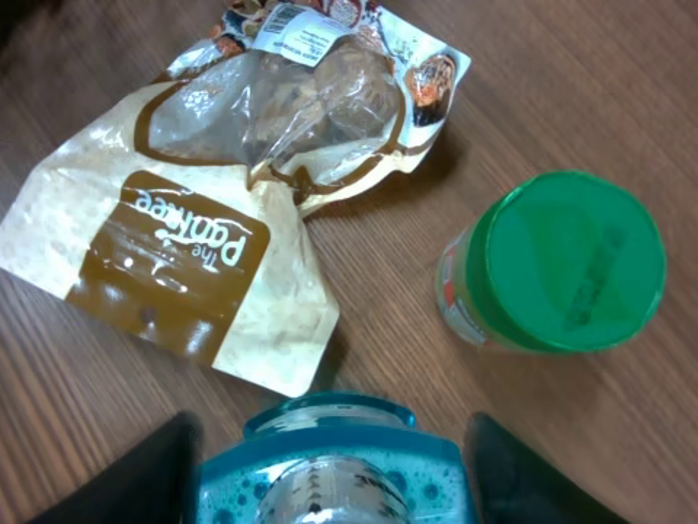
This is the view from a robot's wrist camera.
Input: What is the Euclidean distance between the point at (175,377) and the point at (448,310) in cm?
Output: Around 14.1 cm
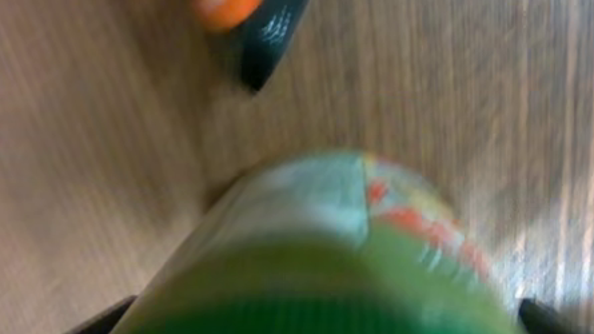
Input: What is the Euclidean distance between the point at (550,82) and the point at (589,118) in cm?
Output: Around 1.3 cm
